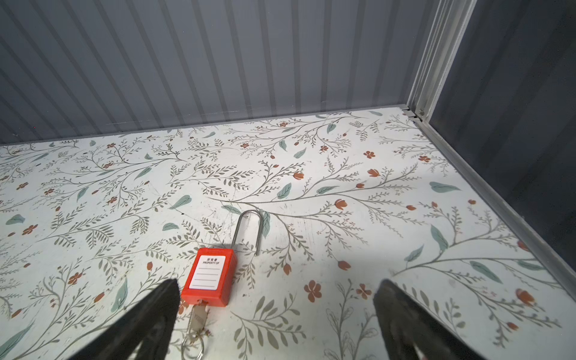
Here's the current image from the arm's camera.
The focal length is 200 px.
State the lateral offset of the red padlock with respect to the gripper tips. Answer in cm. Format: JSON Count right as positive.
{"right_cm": -6.1}
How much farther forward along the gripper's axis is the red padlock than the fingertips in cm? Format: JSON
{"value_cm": 6.3}
